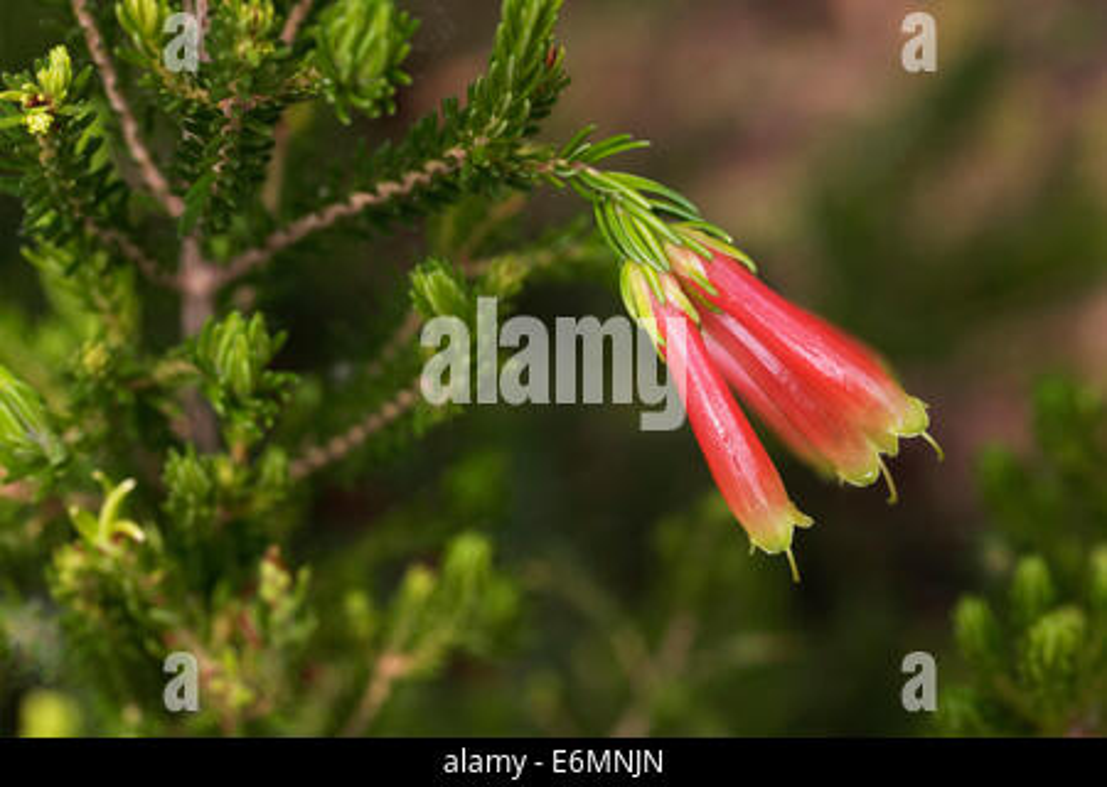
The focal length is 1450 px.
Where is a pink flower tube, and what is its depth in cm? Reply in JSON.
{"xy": [726, 436], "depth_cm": 11.9}
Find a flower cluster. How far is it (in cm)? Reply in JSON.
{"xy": [768, 382], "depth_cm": 12.3}
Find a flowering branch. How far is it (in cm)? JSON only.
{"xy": [340, 212], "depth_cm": 13.7}
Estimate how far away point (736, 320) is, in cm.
12.2
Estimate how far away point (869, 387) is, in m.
0.119
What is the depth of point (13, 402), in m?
0.125
